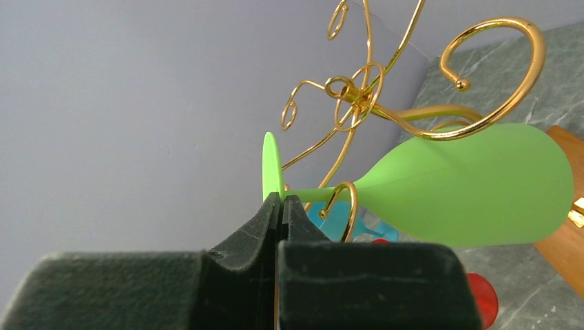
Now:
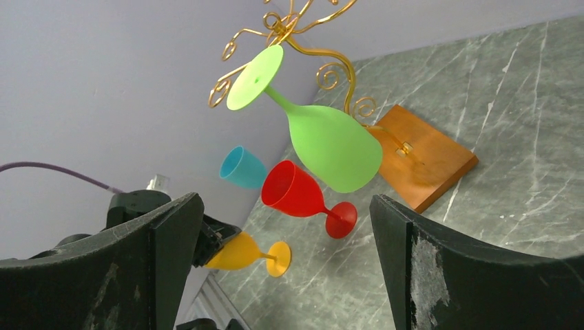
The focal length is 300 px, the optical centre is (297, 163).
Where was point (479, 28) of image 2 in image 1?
out of view
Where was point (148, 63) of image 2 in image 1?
[216, 109]
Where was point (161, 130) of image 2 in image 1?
[239, 178]
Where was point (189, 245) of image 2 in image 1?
on the gripper
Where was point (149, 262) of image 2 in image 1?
on the gripper
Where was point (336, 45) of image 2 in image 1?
[438, 33]
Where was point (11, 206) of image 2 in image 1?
hidden
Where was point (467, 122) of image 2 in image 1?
out of view
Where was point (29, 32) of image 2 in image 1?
[104, 108]
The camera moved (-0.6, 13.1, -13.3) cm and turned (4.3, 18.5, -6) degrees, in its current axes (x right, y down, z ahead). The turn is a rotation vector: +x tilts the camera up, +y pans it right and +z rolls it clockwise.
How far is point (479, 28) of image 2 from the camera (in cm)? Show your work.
Match in image 1: out of view, so can't triangulate
Estimated depth ≈ 55.6 cm
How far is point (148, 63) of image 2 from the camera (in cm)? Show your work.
Match in image 1: (216, 109)
Lens distortion: small
With the camera's turn undone = (216, 109) rotated by (-4.3, -18.5, 6) degrees = (106, 111)
Parallax in y = 111 - 63 = 48 px
Pixels from centre = 111 - 163 = -52 px
Depth = (focal length * move down - pixels from centre * move ahead) / parallax = (300 * 13.1 - (-52) * (-13.3)) / 48 = (3930 - 691.6) / 48 = 3238.4 / 48 = 67.5 cm
